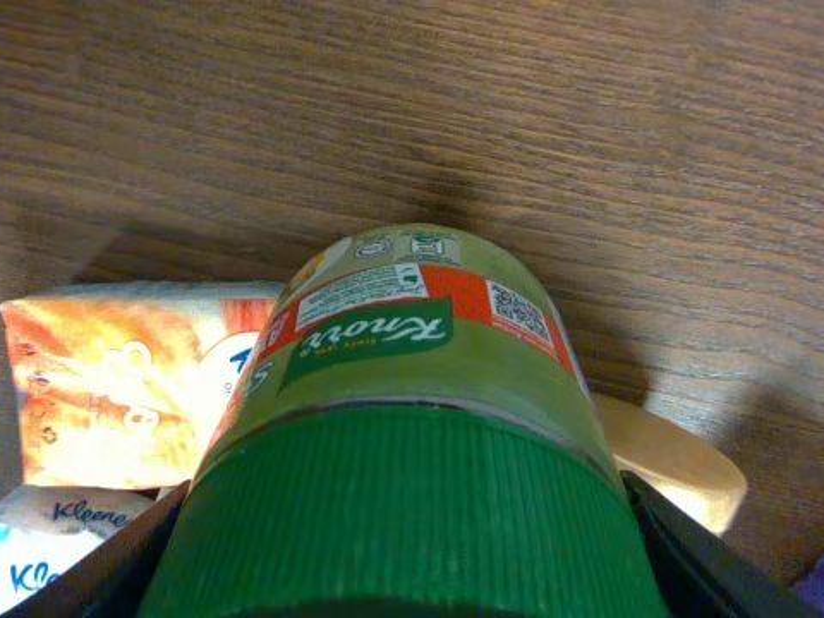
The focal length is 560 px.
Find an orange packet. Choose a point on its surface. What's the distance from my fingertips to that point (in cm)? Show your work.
Where the fingertips would meet: at (409, 507), depth ~ 9.5 cm
Orange packet: at (127, 351), depth ~ 13.7 cm
Forward = object depth - fingertip depth = 13.7 - 9.5 = 4.2 cm
Right of the fingertips ~ -7.0 cm
Down from the fingertips ~ -2.4 cm
Total distance = sqrt(forward**2 + right**2 + down**2) = sqrt(4.2**2 + (-7.0)**2 + (-2.4)**2) = 8.5 cm
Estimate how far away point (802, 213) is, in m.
0.146
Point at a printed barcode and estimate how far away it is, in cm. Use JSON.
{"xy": [512, 308], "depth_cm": 9.1}
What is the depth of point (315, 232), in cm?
15.4
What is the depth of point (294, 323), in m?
0.090
